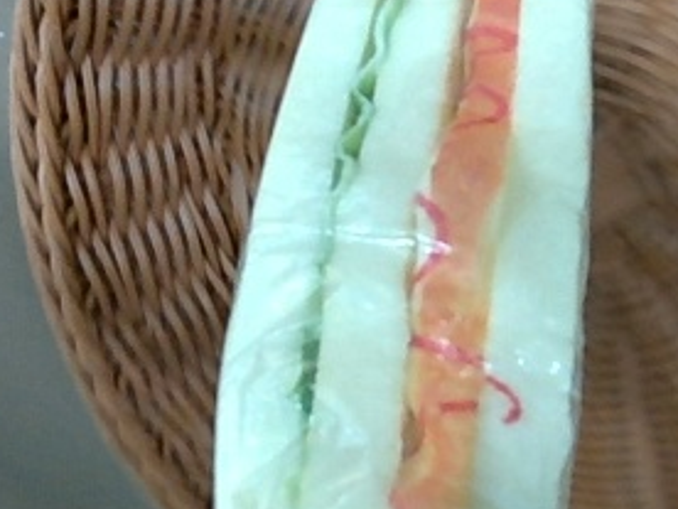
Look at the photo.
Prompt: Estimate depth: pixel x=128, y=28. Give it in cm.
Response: 25.9 cm.

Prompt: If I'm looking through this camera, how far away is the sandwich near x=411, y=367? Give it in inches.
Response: 5.0 in.

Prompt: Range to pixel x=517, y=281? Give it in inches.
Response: 5.2 in.

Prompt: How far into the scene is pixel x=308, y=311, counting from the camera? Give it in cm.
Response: 13.3 cm.

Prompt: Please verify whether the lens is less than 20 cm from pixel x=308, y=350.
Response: Yes.

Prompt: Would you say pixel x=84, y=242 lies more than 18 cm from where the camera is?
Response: Yes.

